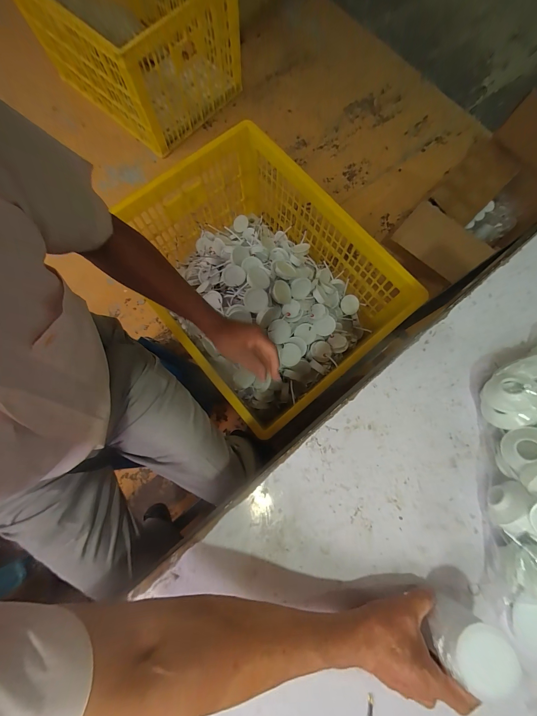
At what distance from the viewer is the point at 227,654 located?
250 mm

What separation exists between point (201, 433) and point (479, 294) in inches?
20.65

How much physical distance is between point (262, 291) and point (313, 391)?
0.314 m

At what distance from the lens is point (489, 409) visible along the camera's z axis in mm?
372

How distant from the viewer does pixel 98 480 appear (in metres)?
0.479

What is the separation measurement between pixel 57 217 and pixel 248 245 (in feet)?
2.537

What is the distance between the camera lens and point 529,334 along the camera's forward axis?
1.395 feet

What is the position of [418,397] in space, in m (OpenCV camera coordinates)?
(0.219, 0.058, 0.407)

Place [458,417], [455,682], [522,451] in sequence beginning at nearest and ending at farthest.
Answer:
[455,682], [522,451], [458,417]

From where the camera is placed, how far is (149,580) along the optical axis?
0.355 metres

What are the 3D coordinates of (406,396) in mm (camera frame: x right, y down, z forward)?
(202, 57, 408)

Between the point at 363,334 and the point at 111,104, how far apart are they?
4.882 feet

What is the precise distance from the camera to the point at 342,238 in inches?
35.30

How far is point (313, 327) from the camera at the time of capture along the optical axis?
902 mm

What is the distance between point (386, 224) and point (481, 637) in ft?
4.532

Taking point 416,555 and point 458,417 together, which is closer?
point 416,555

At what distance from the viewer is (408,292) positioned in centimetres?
82.4

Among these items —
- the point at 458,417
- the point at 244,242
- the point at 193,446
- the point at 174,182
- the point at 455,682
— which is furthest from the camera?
the point at 244,242

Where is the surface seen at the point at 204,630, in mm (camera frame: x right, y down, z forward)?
(-60, 253, 260)

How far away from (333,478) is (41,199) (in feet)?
1.564

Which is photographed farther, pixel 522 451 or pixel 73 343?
pixel 522 451

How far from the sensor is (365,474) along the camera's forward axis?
1.260 ft

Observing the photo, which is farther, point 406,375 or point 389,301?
point 389,301
